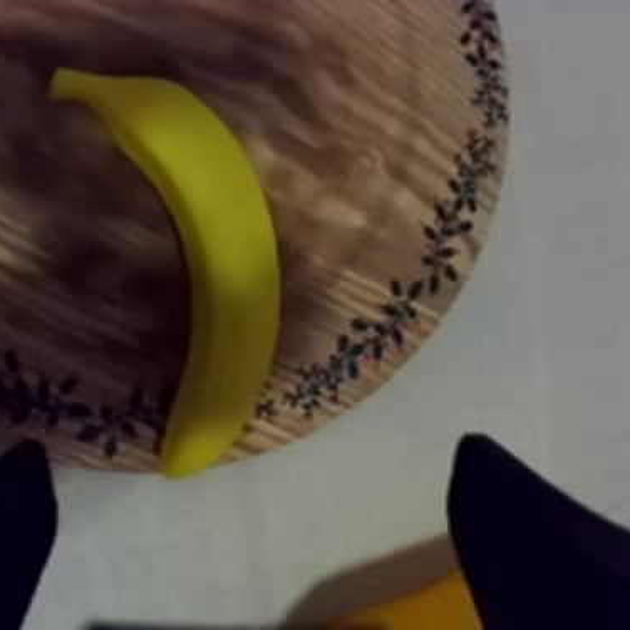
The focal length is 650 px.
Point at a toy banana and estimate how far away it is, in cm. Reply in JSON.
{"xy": [225, 285], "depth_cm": 20.7}
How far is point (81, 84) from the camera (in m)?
0.202
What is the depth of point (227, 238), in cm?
20.6
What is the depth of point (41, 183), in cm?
21.2
